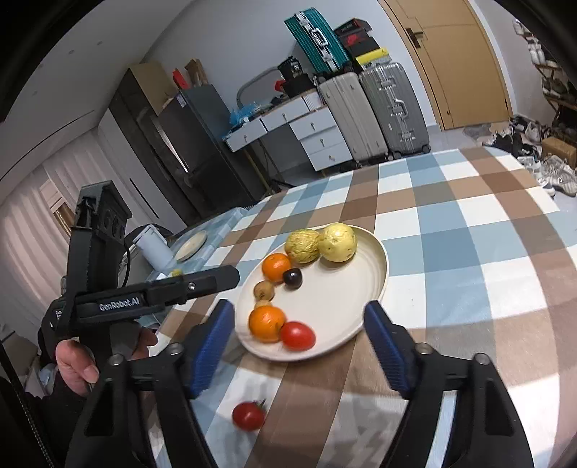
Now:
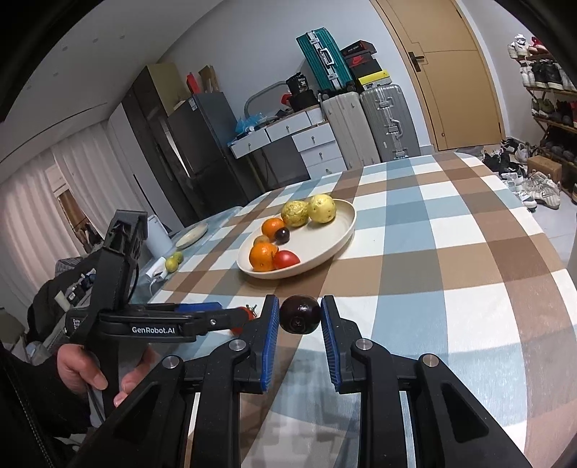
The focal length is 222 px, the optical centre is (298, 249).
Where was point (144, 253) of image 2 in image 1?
[145, 266]
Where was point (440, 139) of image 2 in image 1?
[446, 117]
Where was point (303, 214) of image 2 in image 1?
[313, 250]
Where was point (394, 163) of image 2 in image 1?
[416, 161]
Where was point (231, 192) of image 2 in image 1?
[231, 186]
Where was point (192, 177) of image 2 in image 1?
[189, 175]
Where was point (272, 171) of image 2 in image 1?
[271, 161]
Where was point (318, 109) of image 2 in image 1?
[316, 94]
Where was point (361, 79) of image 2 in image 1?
[358, 59]
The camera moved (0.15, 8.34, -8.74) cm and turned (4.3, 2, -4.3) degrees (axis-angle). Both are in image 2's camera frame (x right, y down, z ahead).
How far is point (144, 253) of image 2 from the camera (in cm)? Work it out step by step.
Match in image 1: (145, 266)
Lens distortion: too large to triangulate
Estimated depth ≈ 116.0 cm
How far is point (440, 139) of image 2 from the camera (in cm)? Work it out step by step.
Match in image 1: (446, 117)
Lens distortion: too large to triangulate
Estimated depth ≈ 172.4 cm
